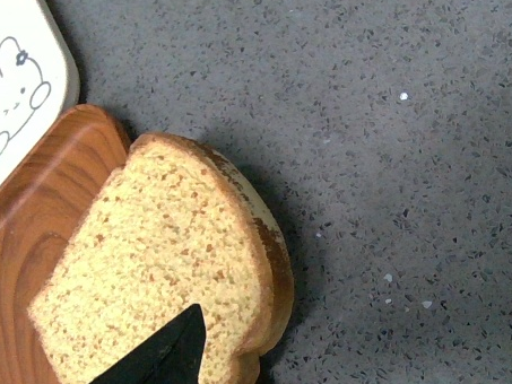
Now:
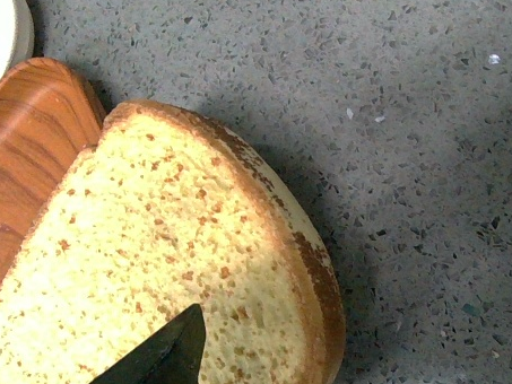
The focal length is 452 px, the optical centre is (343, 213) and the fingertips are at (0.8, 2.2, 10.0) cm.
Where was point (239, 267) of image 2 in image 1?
[218, 243]
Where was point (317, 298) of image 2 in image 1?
[268, 261]
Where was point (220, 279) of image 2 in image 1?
[206, 252]
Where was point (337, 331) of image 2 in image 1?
[285, 287]
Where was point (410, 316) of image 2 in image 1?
[348, 285]
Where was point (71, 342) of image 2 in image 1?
[103, 309]
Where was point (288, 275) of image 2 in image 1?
[249, 245]
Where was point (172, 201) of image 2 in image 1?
[175, 201]
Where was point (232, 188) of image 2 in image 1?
[214, 189]
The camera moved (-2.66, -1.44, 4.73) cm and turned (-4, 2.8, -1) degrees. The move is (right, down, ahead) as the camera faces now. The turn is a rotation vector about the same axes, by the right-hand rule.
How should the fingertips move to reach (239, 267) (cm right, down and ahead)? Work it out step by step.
In image 1: (218, 243)
Lens distortion: small
With the camera's turn undone = (218, 243) rotated by (4, -2.8, 1) degrees = (194, 209)
Shift in y = 209 − 267 = -58 px
Pixels from centre = 209 − 213 = -4 px
Depth = (focal length × move down − pixels from centre × move ahead) / shift = (452 × (-1.44) − (-4) × 4.73) / (-58) = (-650.88 − (-18.92)) / (-58) = -631.96 / (-58) = 10.9 cm
Right of the camera = (x − centre x) × depth / focal length = (239 − 343) × 10.9 / 452 = -2.5 cm
Down from the camera = (y − centre y) × depth / focal length = (267 − 213) × 10.9 / 452 = 1.3 cm
From the fingertips = (right, down, depth) − fingertips = (-2.5, 1.3, 10.9) − (0.8, 2.2, 10.0) = (-3.3, -0.9, 0.9) cm
Between the fingers? maybe
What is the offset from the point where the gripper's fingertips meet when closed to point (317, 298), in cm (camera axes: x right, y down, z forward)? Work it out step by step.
In image 1: (268, 261)
Lens distortion: small
With the camera's turn undone = (268, 261) rotated by (4, -2.8, 1) degrees = (245, 228)
Shift in x = 245 − 317 = -72 px
Pixels from centre = 245 − 343 = -98 px
Depth = (focal length × move right − pixels from centre × move ahead) / shift = (452 × (-2.66) − (-98) × 4.73) / (-72) = (-1202.32 − (-463.54)) / (-72) = -738.78 / (-72) = 10.3 cm
Right of the camera = (x − centre x) × depth / focal length = (317 − 343) × 10.3 / 452 = -0.6 cm
Down from the camera = (y − centre y) × depth / focal length = (298 − 213) × 10.3 / 452 = 1.9 cm
From the fingertips = (right, down, depth) − fingertips = (-0.6, 1.9, 10.3) − (0.8, 2.2, 10.0) = (-1.4, -0.3, 0.3) cm
Between the fingers? yes
